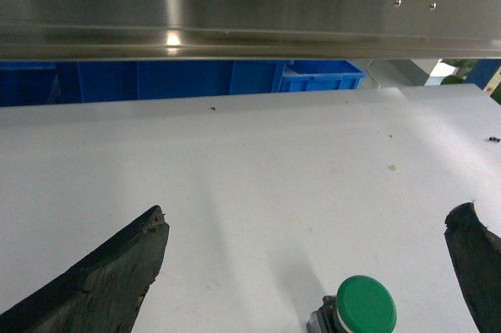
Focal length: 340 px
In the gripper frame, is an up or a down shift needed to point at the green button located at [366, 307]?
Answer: In the tool frame, the vertical direction toward the green button located at [366, 307] is down.
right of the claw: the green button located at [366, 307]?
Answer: Yes
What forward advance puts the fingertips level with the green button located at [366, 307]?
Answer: The forward distance from the fingertips along the gripper's pointing direction to the green button located at [366, 307] is 4.5 cm.
